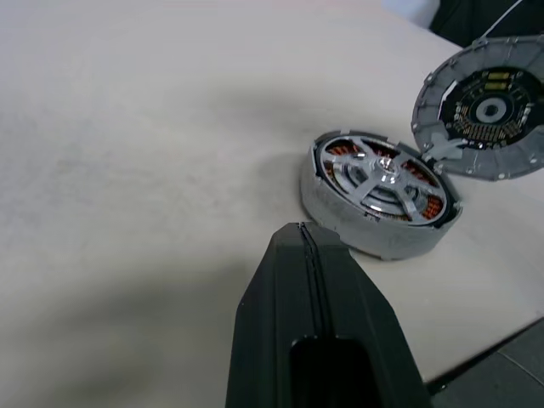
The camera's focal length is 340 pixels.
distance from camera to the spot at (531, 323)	7 in
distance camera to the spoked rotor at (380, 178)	7 in
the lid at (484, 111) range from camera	7 in
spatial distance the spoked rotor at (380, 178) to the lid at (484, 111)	3 in
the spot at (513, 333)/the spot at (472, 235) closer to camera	The spot at (513, 333)
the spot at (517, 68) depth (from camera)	7 in
